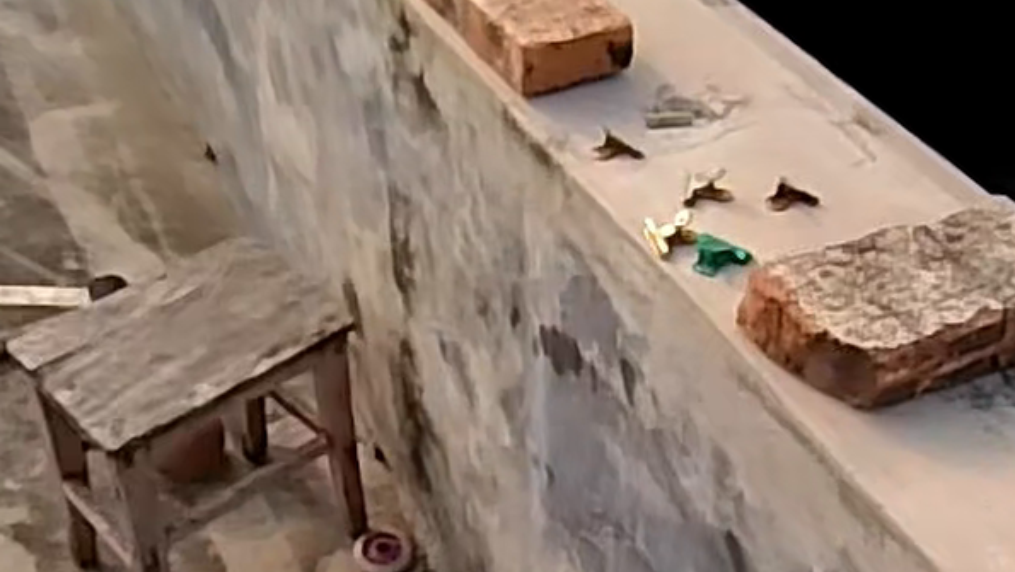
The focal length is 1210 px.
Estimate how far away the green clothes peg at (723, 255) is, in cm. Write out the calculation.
Endpoints: (695, 239), (752, 260)
Real size ≈ 4.4 cm
Size in pixels = √((752 - 695)² + (260 - 239)²) = 61 px
Depth = focal length × real size / size in pixels = 1210 × 4.4 / 61 = 87.3 cm
